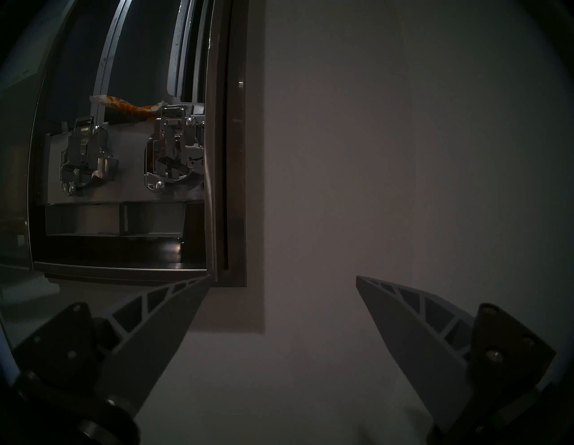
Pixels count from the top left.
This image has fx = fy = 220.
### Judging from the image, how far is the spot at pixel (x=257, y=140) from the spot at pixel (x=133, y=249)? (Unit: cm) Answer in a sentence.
Going straight from the spot at pixel (x=257, y=140) to the spot at pixel (x=133, y=249) covers 20.8 centimeters.

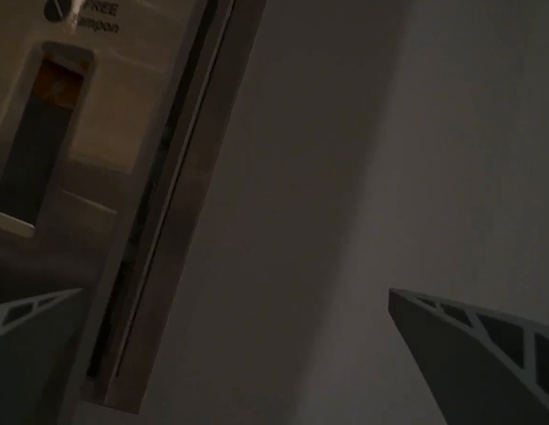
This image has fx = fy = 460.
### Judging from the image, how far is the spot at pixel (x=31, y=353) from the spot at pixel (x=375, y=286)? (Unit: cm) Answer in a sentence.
Going straight from the spot at pixel (x=31, y=353) to the spot at pixel (x=375, y=286) covers 34.1 centimeters.

